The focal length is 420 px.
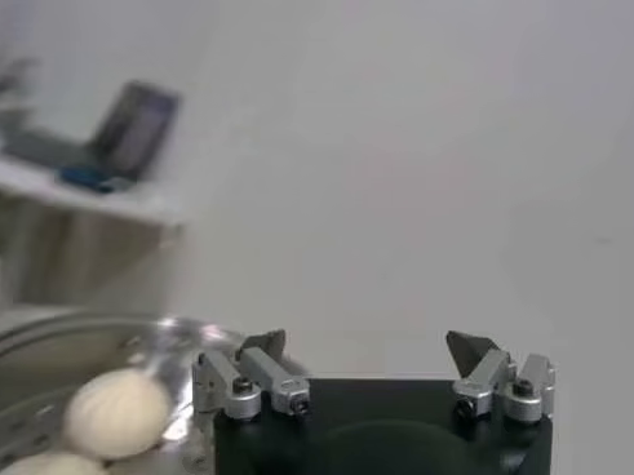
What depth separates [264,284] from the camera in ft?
2.443

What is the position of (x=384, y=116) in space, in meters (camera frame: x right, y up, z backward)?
(0.099, 0.176, -0.613)

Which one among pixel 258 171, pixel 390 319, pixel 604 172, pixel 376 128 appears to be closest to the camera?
pixel 604 172

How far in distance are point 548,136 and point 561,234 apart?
10.8 centimetres

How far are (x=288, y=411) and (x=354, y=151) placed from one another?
21.04 inches

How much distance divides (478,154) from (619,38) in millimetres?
174

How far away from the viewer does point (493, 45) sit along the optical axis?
0.494 meters

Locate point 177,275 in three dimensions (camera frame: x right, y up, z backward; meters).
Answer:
(-0.306, -0.084, -0.958)

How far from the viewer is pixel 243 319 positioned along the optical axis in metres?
0.765

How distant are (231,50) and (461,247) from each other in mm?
699

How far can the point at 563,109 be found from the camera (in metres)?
0.423

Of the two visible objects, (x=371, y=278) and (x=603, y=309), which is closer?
(x=603, y=309)

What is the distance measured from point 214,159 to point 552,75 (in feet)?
2.230

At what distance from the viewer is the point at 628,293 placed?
355mm

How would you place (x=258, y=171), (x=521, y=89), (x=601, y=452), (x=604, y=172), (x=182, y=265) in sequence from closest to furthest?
(x=601, y=452), (x=604, y=172), (x=521, y=89), (x=258, y=171), (x=182, y=265)

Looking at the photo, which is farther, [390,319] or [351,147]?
[351,147]

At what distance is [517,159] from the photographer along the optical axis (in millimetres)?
454

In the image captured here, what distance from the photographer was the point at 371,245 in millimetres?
583

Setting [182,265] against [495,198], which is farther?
[182,265]

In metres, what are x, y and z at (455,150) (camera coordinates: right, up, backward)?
(0.172, 0.108, -0.513)

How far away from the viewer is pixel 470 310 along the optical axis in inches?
18.14

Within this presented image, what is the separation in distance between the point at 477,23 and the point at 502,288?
332 millimetres

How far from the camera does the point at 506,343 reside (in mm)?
425
